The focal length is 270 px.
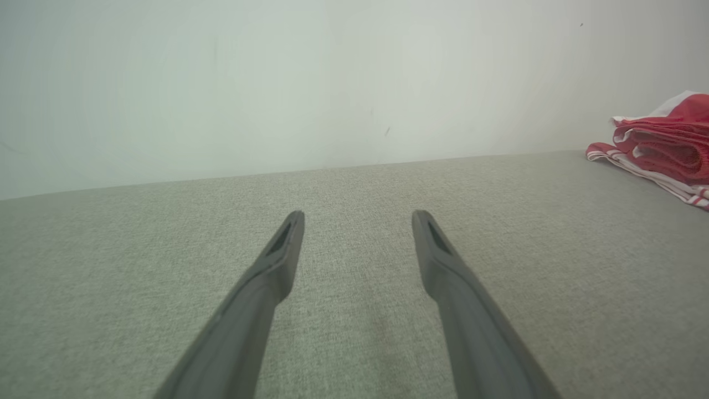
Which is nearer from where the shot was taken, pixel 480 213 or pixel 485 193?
pixel 480 213

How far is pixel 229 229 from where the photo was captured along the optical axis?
21.1cm

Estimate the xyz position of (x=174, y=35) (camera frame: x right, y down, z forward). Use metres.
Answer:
(-0.251, -0.244, 0.358)

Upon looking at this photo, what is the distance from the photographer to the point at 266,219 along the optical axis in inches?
8.85

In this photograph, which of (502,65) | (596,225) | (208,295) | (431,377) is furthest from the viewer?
(502,65)

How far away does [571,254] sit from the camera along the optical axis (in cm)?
20.2

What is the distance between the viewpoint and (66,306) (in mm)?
147

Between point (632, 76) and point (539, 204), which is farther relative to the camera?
point (632, 76)

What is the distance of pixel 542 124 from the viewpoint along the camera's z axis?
59.9 centimetres

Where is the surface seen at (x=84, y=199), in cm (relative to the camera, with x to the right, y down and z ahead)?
(-27.4, -1.1, 25.7)

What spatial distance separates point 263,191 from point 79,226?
15.6 centimetres

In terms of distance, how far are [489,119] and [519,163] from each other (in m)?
0.23

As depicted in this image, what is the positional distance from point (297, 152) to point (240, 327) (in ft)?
1.49

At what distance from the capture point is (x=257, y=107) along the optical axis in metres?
0.43

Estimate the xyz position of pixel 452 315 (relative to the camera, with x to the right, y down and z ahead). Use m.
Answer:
(0.027, 0.029, 0.073)

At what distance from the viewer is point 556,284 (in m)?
0.18

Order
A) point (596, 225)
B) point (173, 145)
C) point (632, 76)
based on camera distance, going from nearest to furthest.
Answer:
1. point (596, 225)
2. point (173, 145)
3. point (632, 76)

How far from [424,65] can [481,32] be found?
0.12 metres

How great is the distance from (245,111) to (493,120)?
19.45 inches

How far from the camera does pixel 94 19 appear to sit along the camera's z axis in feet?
1.06

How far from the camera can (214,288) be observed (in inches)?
6.35

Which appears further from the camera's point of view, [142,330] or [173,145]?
[173,145]

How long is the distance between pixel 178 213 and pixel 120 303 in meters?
0.10
